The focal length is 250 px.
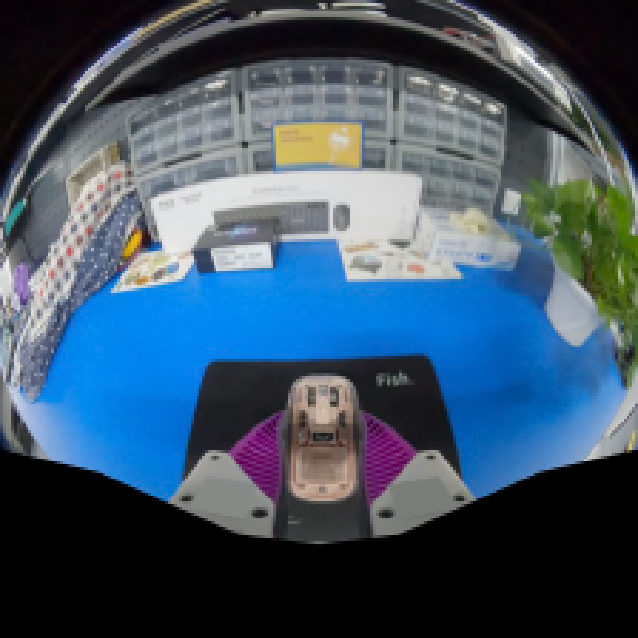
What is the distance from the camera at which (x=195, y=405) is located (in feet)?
0.766

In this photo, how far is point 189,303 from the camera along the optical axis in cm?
35.9

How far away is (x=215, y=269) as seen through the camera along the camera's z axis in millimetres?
406

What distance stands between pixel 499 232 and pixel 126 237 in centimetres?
84.9

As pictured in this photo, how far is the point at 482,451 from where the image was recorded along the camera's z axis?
185 mm

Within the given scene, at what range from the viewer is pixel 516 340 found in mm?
283

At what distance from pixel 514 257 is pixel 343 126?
1.389 ft

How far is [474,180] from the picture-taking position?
1.396ft

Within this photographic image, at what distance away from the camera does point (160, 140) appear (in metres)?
0.342

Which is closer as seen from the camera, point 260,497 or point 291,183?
point 260,497

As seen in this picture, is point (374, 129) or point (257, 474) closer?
point (257, 474)

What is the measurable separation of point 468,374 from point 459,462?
0.363 feet

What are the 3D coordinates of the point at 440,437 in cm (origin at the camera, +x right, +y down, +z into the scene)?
(11.8, 11.7, 20.3)

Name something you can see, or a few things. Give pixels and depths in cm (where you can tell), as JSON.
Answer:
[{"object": "blue table", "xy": [172, 357], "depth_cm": 28.3}, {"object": "black mouse mat", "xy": [252, 388], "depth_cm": 25.0}, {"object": "green plant", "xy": [591, 234]}, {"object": "white box", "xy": [286, 209], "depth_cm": 42.9}]

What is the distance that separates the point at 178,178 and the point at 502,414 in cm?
69.8

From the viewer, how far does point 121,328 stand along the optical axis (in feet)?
1.056

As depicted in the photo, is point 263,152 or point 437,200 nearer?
point 263,152

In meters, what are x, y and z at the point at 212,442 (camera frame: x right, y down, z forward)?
(-0.105, 0.122, 0.205)
